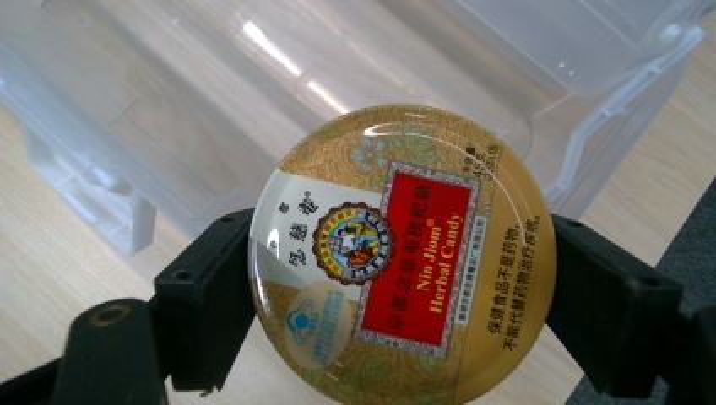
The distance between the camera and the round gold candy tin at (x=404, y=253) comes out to 79 mm.
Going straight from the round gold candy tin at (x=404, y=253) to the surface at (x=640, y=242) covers 233 mm.
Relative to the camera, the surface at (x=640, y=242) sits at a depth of 235 mm.
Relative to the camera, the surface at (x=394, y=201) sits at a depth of 80 mm.
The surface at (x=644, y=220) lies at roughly 238 mm from the camera.
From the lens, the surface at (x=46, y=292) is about 211 mm away.
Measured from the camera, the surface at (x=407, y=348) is 78 mm away.
